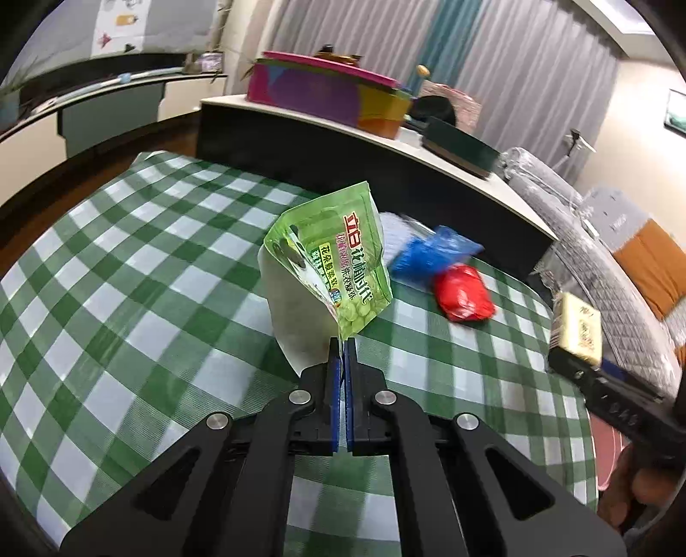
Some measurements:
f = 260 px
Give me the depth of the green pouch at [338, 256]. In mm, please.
162 millimetres
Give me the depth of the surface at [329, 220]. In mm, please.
149 millimetres
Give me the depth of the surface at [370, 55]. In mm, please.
1492 millimetres
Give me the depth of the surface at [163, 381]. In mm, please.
126 millimetres
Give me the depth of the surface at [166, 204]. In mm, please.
244 millimetres
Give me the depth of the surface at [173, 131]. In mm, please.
1267 millimetres
